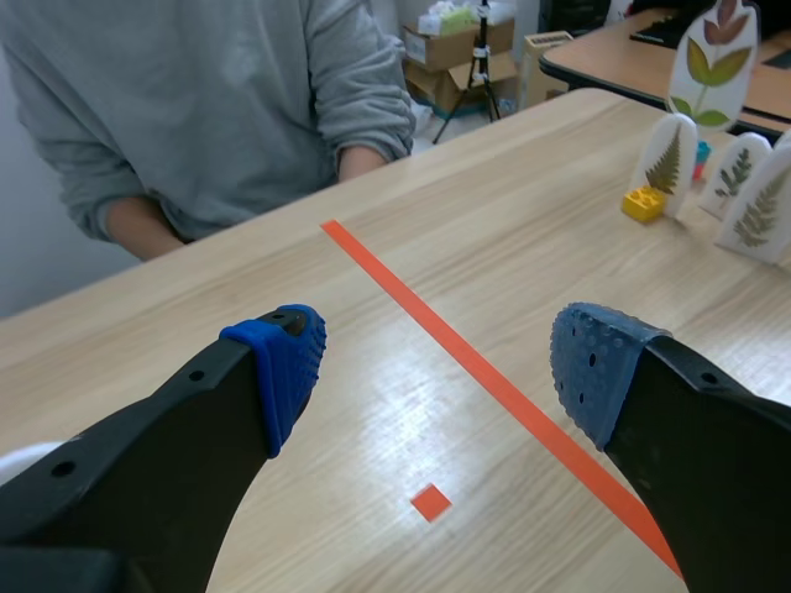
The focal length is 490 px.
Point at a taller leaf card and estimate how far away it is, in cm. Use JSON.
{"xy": [713, 51], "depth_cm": 49.4}
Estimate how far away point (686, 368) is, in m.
0.090
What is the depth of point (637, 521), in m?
0.314
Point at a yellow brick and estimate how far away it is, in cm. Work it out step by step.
Position in the image: (643, 204)
Edge pixels: (626, 194), (663, 213)
Apparent size = √((663 − 626)² + (213 − 194)²) = 42 px
Physical size ≈ 4.7 cm
Distance = focal length × physical size / apparent size = 490 × 4.7 / 42 = 54.8 cm
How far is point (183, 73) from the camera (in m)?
0.587
